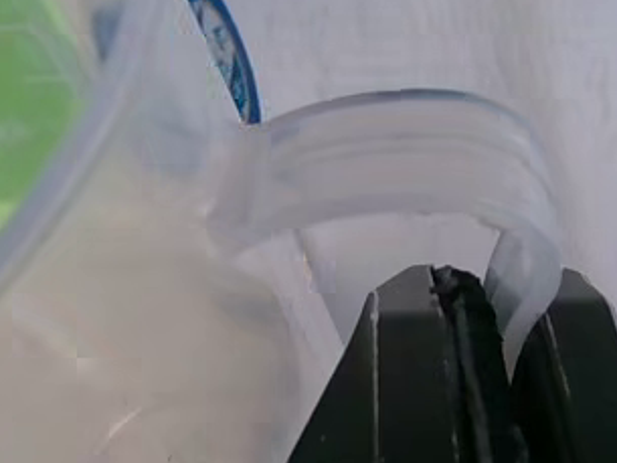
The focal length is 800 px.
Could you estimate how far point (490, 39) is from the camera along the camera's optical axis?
21.36 inches

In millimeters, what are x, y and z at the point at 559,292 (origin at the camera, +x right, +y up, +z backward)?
(23, -5, -71)

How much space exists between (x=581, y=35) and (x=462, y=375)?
508 mm

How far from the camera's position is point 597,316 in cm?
6.9

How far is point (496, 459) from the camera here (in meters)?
0.06

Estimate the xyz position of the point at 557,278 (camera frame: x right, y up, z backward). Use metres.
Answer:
(0.023, -0.004, -0.071)

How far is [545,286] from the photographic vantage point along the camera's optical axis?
7.0cm

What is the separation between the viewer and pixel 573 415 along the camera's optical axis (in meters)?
0.06

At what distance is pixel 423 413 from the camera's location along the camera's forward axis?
6.2cm

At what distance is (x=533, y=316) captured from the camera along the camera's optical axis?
0.07m

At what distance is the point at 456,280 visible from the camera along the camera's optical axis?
0.247 feet

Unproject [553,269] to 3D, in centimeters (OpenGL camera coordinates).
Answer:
(2.3, -0.3, -7.1)

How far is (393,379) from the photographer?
6.5cm
